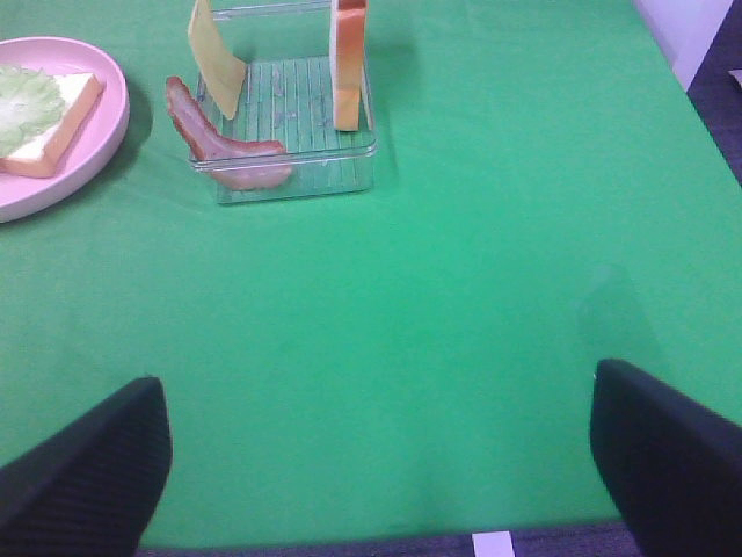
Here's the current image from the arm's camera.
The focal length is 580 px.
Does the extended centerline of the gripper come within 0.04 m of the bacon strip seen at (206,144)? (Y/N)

N

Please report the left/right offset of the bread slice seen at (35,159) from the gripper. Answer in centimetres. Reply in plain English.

Laterally, the bread slice seen at (35,159) lies away from the gripper tips by 24.4 cm to the left.

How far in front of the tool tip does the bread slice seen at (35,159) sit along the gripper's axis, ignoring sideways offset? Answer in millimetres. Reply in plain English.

In the gripper's forward direction, the gap from the tips to the bread slice seen at (35,159) measures 340 mm.

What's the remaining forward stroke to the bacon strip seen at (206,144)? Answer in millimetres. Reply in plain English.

The along-axis distance from the fingertips to the bacon strip seen at (206,144) works out to 321 mm.

